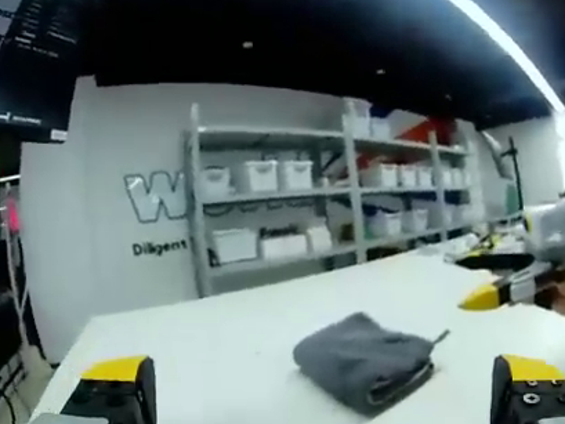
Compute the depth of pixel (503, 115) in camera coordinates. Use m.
Approx. 4.471 m.
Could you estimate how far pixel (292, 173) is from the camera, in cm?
Approx. 252.1 cm.
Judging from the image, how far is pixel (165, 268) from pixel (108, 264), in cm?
Approx. 55.6 cm.
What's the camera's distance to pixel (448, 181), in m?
Approx. 3.730 m.
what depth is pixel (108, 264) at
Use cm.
Approx. 230.0 cm.
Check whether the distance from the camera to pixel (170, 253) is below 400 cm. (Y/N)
Y.
